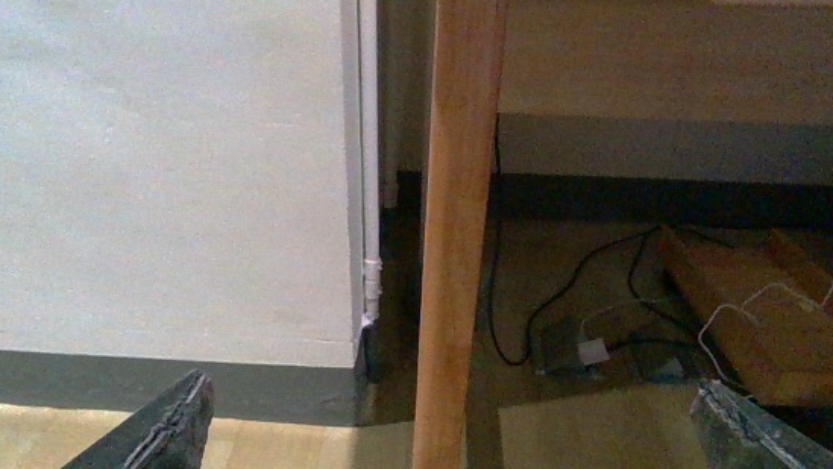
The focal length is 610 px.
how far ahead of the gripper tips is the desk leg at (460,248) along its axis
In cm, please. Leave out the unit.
27.6

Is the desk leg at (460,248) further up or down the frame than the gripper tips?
up

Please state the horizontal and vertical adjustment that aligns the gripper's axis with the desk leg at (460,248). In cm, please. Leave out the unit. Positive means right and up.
[+3.2, -11.7]

